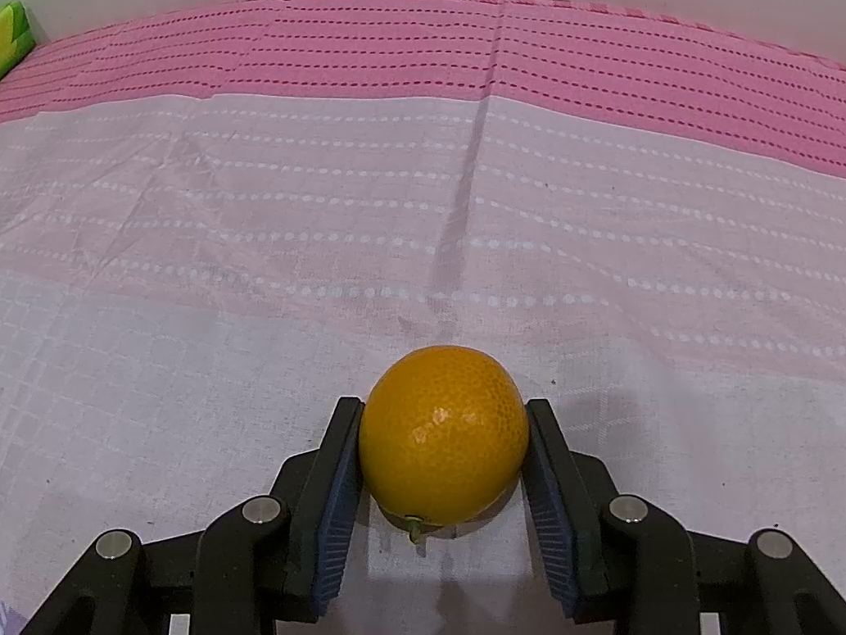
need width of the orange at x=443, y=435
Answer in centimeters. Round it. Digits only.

4

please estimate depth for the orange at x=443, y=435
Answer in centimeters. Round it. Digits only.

9

